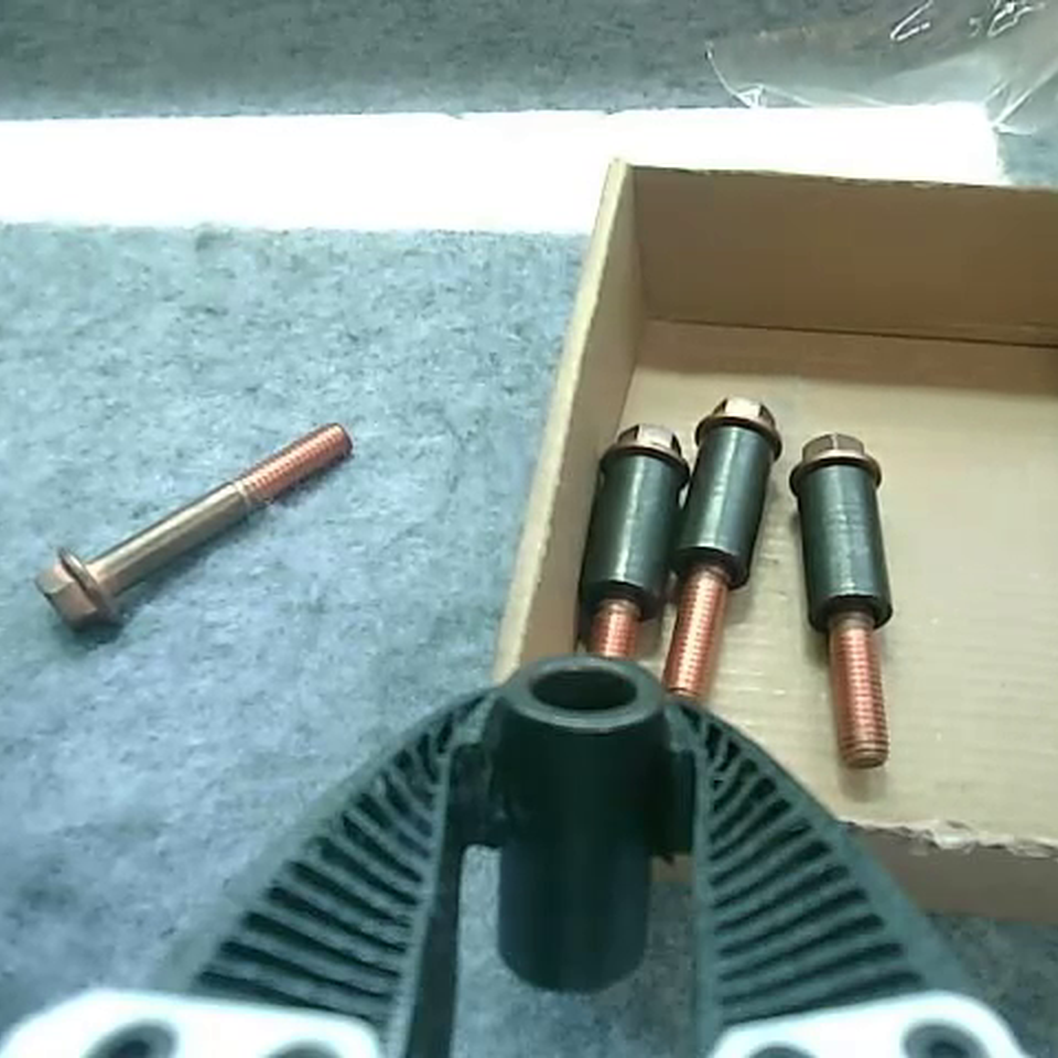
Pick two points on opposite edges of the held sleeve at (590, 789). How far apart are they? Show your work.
Physical span ≈ 4.0 cm
Edge pixels: (590, 657), (590, 990)
Apparent span = 990 - 657 = 333 px
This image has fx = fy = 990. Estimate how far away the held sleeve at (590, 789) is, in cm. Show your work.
Depth = focal length × physical span / apparent span = 990 × 4.0 / 333 = 11.9 cm
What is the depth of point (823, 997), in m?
0.08
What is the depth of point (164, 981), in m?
0.08
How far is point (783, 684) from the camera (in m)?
0.21
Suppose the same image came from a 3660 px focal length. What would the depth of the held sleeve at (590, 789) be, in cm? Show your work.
Depth = focal length × physical span / apparent span = 3660 × 4.0 / 333 = 44.0 cm
